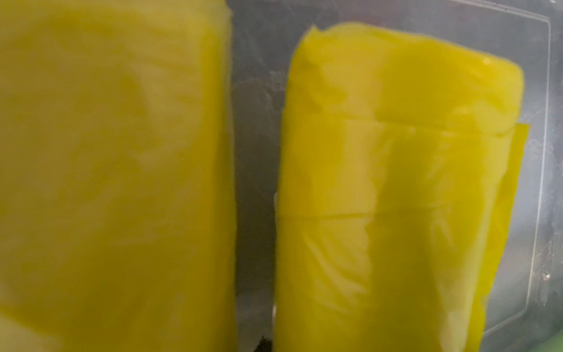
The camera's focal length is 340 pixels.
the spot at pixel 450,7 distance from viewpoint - 12 cm
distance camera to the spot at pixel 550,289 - 18 cm
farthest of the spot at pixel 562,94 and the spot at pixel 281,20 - the spot at pixel 562,94
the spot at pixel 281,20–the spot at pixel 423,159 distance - 7 cm
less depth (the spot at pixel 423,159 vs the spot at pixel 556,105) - the spot at pixel 423,159
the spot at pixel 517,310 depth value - 17 cm
